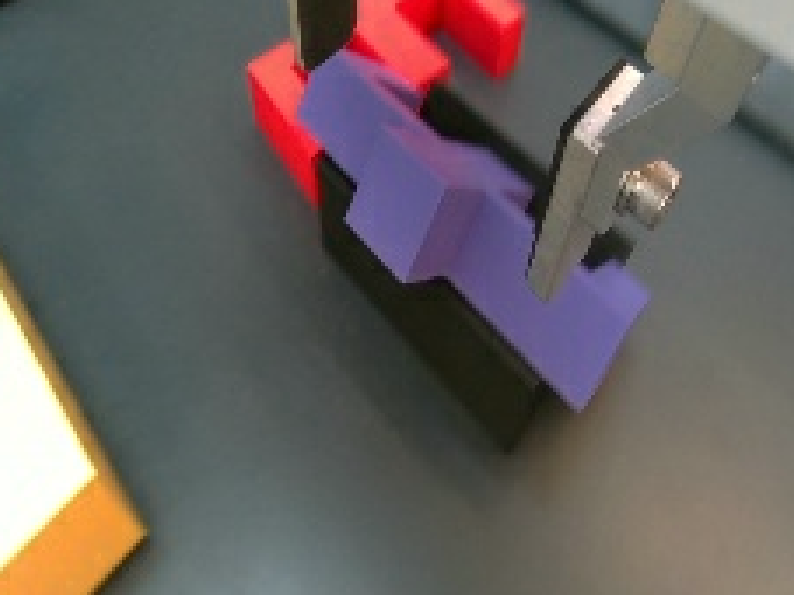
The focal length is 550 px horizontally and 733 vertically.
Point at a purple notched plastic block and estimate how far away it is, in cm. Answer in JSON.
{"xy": [428, 204], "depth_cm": 18.4}
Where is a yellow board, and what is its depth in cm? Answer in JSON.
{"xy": [43, 516], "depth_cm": 16.7}
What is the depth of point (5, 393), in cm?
18.6
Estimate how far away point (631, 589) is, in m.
0.21
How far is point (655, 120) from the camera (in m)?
0.10
